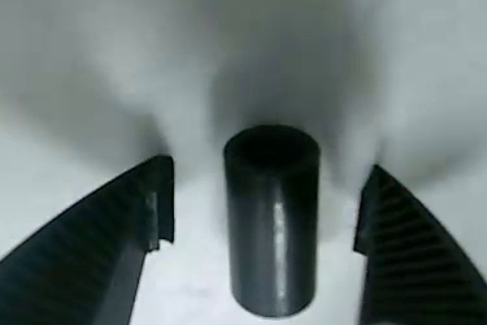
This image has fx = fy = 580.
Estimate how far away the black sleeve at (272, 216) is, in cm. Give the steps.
Actual size ≈ 3.9 cm
Endpoints: (272, 125), (272, 317)
Size in the image = 317 - 125 = 192 px
Depth = focal length × actual size / size in the image = 580 × 3.9 / 192 = 11.8 cm
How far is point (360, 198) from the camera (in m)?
0.12
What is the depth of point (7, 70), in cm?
11.0
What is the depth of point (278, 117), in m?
0.12
